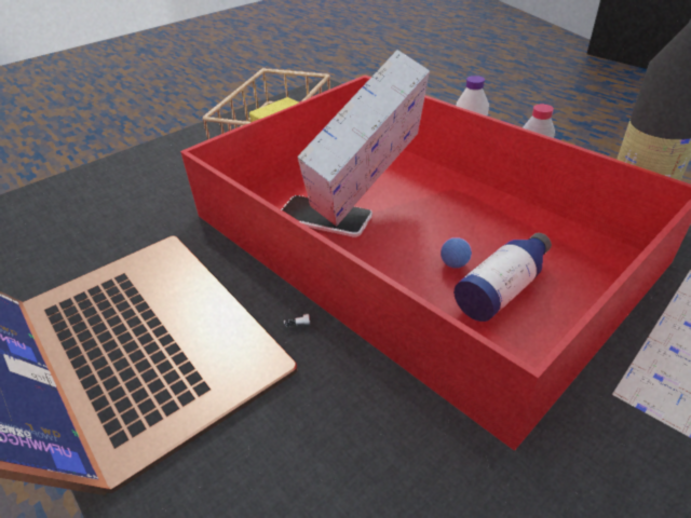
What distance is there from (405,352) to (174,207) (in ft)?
1.666

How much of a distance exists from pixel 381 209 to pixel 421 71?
23.6 cm

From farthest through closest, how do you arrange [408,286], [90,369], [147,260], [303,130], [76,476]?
1. [303,130]
2. [147,260]
3. [408,286]
4. [90,369]
5. [76,476]

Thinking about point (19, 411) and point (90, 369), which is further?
point (90, 369)

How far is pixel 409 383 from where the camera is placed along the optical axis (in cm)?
58.6

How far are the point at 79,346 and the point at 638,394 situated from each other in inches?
25.71

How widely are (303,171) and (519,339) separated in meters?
0.347

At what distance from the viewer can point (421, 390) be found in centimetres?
57.9

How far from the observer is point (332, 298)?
2.134 feet

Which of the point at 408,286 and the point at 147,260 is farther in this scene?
the point at 147,260

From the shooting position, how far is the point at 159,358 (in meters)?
0.613

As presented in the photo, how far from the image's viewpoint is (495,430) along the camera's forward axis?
0.526 meters

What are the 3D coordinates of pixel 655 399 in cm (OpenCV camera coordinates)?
(33.5, 15.2, 55.6)

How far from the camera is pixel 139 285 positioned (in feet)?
2.350

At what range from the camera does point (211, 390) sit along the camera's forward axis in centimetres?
57.7

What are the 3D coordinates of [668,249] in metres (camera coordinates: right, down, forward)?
(0.406, -0.012, 0.647)

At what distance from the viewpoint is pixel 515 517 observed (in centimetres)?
47.0

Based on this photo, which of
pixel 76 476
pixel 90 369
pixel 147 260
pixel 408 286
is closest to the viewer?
pixel 76 476

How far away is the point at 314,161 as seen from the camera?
0.654 m

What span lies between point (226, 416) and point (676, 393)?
0.490 meters

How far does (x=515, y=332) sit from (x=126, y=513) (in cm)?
46.6

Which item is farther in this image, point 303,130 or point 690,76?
point 303,130

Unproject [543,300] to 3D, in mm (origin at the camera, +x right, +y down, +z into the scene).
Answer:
(259, 54, 673)
